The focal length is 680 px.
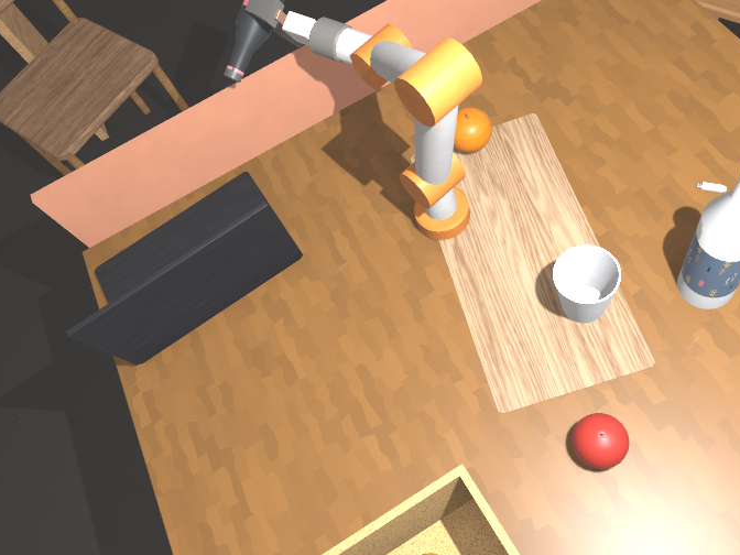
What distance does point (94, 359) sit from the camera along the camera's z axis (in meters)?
2.226

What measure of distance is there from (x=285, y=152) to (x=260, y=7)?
0.880 ft

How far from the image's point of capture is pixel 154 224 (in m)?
1.271

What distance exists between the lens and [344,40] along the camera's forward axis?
1057 mm

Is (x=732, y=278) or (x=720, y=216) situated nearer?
(x=720, y=216)

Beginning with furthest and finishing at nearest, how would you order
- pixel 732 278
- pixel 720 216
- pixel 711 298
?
1. pixel 711 298
2. pixel 732 278
3. pixel 720 216

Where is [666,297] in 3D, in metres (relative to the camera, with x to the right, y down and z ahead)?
(0.431, 0.030, 0.987)

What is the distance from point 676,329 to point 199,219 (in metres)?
0.809

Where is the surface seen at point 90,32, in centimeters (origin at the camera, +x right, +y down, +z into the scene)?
(-90.0, -78.9, 222.3)

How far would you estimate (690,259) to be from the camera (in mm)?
900

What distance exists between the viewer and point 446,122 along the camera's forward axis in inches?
32.16

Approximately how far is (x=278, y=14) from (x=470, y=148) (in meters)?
0.375

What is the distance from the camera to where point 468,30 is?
1.349 m

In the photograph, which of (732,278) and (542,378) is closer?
(732,278)

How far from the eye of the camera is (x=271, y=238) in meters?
1.048

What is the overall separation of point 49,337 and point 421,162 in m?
1.821

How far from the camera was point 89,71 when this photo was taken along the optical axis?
2141mm

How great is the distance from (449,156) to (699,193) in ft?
1.371

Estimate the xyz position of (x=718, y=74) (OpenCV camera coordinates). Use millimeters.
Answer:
(580, -338, 1129)

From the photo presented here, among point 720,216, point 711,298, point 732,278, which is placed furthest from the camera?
point 711,298

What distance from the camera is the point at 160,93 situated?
2.696m

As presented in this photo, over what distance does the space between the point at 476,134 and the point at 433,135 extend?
0.297 m
